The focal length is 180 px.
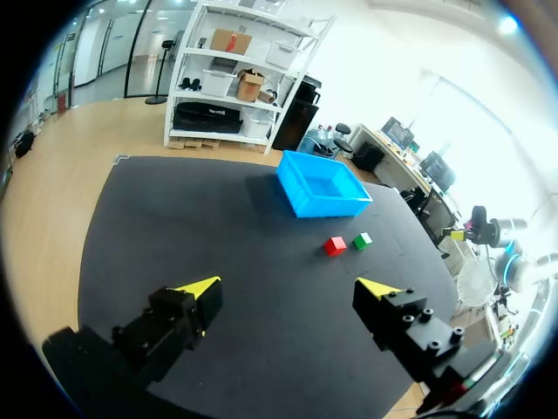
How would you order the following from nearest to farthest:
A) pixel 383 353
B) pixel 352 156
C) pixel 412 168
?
pixel 383 353 < pixel 412 168 < pixel 352 156

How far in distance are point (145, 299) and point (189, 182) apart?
0.251 m

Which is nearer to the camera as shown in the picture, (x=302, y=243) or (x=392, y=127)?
(x=302, y=243)

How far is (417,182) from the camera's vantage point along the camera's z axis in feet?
6.375

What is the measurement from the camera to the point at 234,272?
267mm

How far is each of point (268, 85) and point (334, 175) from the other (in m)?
1.801

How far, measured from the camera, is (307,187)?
0.371 meters

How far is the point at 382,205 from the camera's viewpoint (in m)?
0.660

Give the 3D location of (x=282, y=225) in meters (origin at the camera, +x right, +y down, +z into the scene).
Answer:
(-0.009, 0.025, 0.374)

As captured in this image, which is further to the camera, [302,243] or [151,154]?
[151,154]

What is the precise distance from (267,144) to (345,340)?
6.435ft

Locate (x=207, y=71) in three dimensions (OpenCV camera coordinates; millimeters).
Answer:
(-648, -1150, 1043)

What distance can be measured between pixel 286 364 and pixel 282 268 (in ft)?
0.536

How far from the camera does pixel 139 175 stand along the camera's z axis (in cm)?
29.1

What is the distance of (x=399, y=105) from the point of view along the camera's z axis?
237.2 cm

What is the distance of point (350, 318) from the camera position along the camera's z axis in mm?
284

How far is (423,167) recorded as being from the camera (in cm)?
220.5

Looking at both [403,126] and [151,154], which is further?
[403,126]

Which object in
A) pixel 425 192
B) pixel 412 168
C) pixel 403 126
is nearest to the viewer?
pixel 425 192

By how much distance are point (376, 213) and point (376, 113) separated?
270.6cm

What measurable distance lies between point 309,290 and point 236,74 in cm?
168.8

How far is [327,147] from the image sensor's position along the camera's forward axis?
2240 mm

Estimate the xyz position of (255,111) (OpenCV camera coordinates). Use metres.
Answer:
(-0.355, -1.124, 1.776)
